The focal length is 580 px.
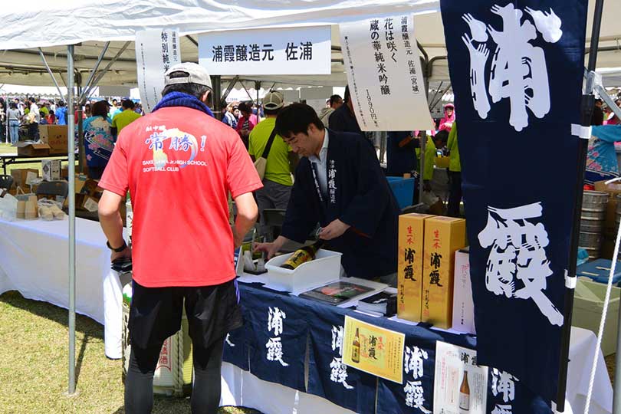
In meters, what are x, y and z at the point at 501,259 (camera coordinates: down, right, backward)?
(0.15, 0.53, -1.60)

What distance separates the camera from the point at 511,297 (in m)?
1.59

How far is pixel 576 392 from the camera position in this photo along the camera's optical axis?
208 centimetres

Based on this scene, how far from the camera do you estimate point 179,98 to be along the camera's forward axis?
2.04 meters

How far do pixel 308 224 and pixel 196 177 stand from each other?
111cm

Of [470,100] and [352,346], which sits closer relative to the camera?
[470,100]

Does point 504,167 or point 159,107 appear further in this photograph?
point 159,107

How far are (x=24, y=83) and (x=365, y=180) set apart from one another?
10123 mm

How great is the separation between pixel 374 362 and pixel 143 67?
183cm

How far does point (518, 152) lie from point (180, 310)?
129 centimetres

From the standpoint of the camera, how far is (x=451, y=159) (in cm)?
729

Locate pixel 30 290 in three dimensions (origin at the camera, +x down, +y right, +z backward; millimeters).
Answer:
(637, -2128, -4391)

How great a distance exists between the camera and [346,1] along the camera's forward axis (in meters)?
2.24

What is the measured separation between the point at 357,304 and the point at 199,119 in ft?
3.23

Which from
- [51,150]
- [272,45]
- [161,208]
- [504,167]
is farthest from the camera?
[51,150]

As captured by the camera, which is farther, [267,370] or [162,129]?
[267,370]

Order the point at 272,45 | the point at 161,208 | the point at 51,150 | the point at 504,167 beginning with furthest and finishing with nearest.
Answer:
the point at 51,150, the point at 272,45, the point at 161,208, the point at 504,167

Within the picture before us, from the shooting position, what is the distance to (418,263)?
6.86 feet

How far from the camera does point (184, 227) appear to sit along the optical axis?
6.43 ft

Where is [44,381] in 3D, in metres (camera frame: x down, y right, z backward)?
(0.98, -1.49, -3.24)

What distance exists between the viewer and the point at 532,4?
4.62 ft

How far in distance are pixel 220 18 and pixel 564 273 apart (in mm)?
1852

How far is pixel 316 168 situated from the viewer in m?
2.81
